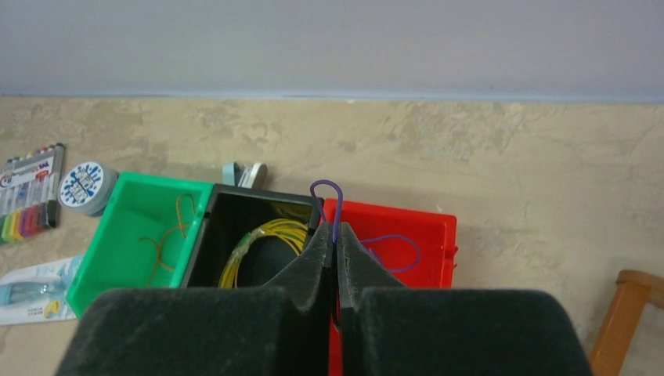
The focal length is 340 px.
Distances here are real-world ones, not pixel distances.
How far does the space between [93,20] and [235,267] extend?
0.342m

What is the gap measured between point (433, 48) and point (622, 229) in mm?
265

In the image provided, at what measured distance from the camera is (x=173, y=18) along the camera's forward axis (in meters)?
0.381

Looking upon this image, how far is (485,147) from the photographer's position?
39.3 centimetres

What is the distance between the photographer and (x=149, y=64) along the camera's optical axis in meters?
0.469

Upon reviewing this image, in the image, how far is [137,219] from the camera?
395mm

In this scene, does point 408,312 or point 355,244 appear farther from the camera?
point 355,244

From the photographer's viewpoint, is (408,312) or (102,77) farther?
(102,77)

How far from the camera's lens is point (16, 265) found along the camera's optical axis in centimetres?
45.9

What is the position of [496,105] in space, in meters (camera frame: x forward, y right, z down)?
(0.410, 0.191, -0.107)

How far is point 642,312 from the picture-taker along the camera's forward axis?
0.944 feet

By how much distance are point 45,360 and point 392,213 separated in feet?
1.466

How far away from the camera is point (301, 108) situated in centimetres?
46.3

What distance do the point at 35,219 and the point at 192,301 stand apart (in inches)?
23.20

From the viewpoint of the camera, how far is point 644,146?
0.360m

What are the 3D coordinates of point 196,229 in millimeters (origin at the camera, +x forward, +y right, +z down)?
(335, -140, 35)

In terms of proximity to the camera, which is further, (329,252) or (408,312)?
(329,252)

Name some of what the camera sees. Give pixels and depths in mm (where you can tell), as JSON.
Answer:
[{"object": "black bin", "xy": [235, 210], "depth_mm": 374}, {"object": "thin purple cable", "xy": [340, 201]}, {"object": "red bin", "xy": [438, 229], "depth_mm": 301}]
